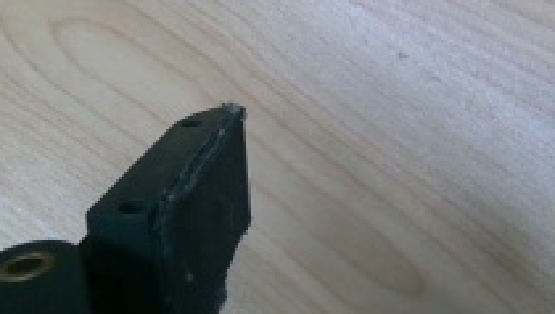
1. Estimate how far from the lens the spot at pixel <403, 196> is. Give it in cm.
12.5 cm.
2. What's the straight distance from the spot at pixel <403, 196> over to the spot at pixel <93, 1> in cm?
8.7 cm.
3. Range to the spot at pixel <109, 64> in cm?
14.1 cm.
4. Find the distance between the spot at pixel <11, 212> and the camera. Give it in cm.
13.6 cm.
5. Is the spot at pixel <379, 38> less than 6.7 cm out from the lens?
No.
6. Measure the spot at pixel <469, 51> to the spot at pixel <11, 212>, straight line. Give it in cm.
10.7 cm.
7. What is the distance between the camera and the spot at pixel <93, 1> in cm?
14.5 cm.
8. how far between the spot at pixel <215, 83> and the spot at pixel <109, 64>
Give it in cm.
2.5 cm.
